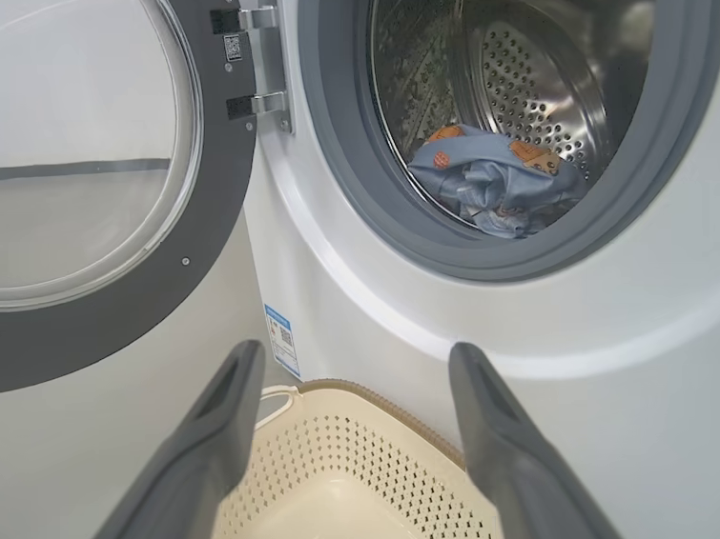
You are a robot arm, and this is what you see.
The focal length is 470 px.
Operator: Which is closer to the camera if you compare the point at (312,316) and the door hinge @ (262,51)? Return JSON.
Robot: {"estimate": "door hinge @ (262,51)"}
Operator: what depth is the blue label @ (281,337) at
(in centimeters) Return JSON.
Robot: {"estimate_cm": 71.1}
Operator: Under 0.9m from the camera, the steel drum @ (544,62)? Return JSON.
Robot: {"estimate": true}
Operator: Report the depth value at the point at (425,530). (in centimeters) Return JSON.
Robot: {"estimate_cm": 51.1}
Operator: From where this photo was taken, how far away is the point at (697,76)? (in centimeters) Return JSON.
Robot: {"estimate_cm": 25.4}
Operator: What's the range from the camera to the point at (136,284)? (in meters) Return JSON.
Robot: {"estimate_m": 0.466}
